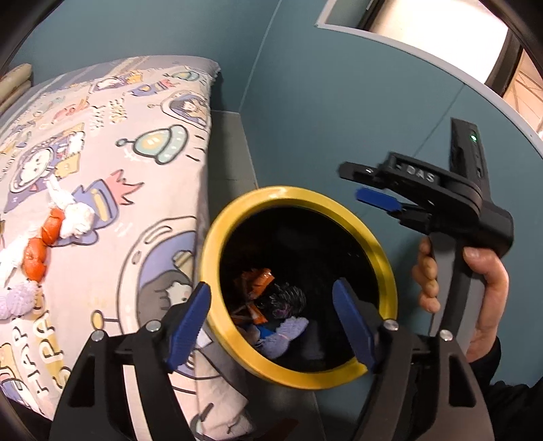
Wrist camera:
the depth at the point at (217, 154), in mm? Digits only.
1157
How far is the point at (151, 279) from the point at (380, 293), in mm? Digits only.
321
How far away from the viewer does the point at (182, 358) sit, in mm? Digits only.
69
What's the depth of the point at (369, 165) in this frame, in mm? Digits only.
422
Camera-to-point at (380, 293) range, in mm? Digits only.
276
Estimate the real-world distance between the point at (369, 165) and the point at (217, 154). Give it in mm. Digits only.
965
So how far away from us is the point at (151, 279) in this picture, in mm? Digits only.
226
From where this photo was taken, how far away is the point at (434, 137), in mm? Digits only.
259
